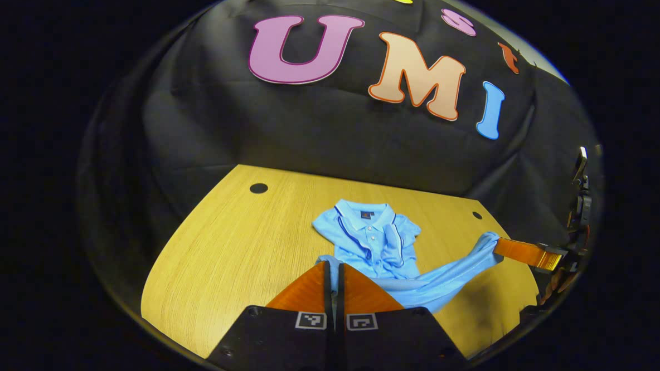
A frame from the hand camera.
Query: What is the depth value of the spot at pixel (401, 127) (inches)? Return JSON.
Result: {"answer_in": 18.8}
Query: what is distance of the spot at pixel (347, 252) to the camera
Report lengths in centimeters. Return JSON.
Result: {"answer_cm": 31.2}
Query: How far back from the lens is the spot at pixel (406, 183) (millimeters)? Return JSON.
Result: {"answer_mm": 600}
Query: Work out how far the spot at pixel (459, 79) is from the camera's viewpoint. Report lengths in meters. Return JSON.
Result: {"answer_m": 0.365}
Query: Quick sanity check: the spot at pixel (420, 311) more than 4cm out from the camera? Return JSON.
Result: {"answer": true}
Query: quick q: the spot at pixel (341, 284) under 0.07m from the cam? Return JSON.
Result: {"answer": false}
